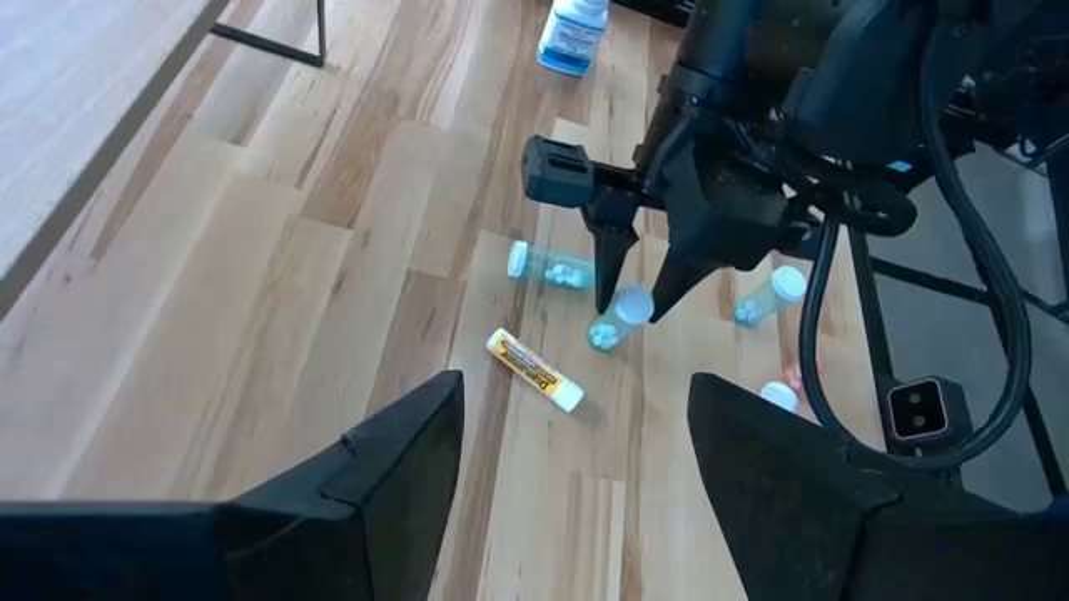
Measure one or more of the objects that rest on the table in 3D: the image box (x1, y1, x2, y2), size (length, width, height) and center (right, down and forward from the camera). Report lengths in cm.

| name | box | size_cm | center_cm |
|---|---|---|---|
| yellow lip balm tube | [486, 327, 585, 412] | [7.2, 1.6, 1.7] | [-0.1, 4.9, 37.0] |

